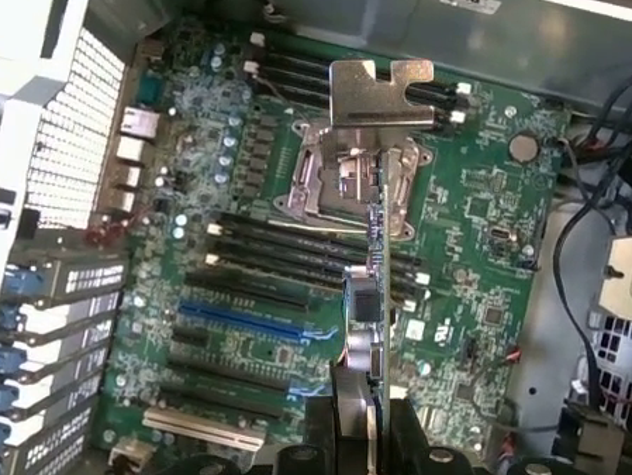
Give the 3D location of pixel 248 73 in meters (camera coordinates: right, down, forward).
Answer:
(-0.048, -0.115, 0.393)

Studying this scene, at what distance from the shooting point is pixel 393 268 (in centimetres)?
39.1

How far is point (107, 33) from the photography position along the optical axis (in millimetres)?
313

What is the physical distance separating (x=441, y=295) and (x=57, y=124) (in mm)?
268

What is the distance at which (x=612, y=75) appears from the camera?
333 mm

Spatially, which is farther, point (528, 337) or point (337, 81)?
point (528, 337)

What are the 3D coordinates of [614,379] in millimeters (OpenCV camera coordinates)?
(203, 97, 373)

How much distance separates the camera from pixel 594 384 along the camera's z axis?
1.263 feet

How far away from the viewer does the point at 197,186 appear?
39.7 centimetres

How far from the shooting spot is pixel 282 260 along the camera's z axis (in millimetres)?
395

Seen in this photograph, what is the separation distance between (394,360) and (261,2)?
259 millimetres

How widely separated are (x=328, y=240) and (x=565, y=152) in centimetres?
18.2

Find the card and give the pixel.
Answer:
(375, 224)

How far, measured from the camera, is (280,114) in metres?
0.397

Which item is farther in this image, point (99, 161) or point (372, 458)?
point (99, 161)

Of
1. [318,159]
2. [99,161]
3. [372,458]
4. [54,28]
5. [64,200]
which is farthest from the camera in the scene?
[318,159]

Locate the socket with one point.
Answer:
(341, 175)

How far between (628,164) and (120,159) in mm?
356

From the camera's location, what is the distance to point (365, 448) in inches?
5.42

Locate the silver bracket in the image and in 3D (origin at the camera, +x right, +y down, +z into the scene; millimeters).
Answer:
(372, 97), at (15, -38, 153)
